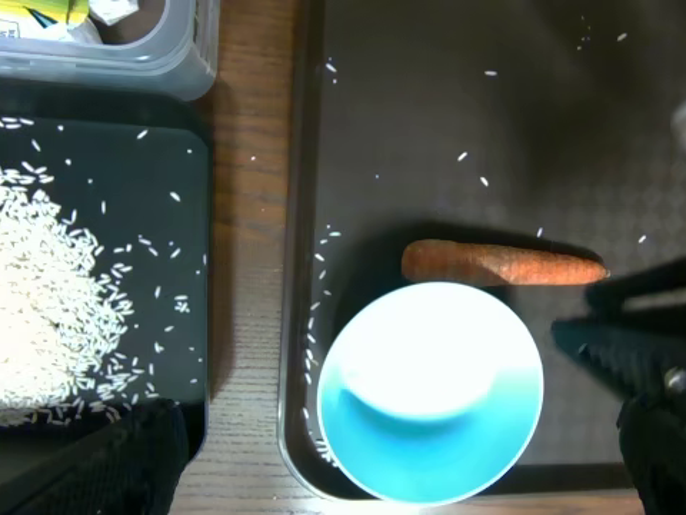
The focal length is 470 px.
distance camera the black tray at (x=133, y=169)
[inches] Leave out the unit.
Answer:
9.8
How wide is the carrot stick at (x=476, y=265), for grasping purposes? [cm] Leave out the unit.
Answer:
2.3
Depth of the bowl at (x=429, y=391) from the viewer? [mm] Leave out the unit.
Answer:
284
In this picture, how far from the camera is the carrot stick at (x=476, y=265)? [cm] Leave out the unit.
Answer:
28.0
